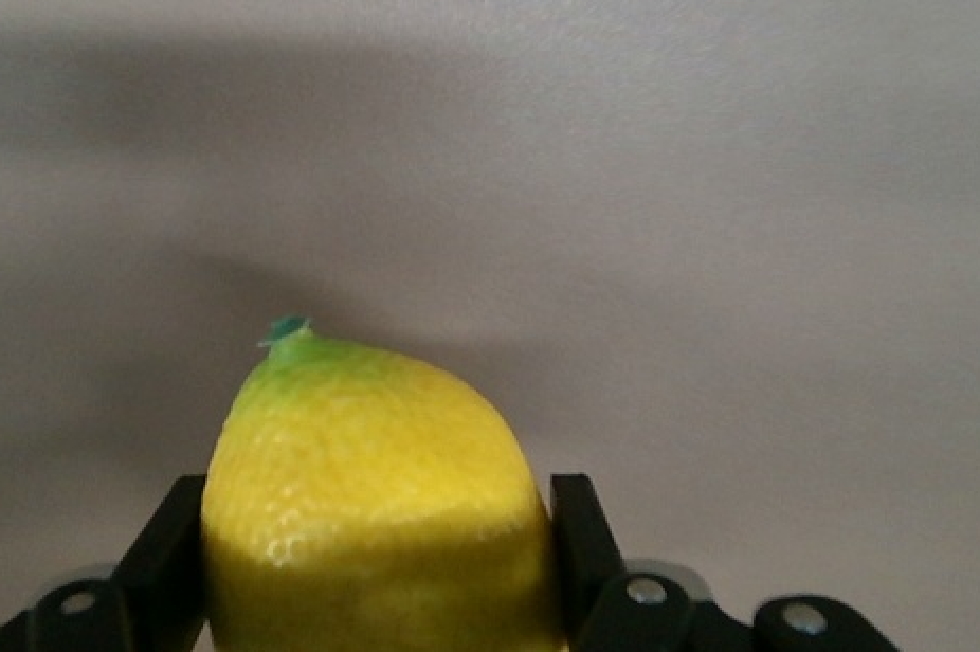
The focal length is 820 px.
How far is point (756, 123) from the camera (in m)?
0.211
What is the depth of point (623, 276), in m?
0.218
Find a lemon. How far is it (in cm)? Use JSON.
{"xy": [379, 564], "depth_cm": 11.9}
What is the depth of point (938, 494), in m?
0.233
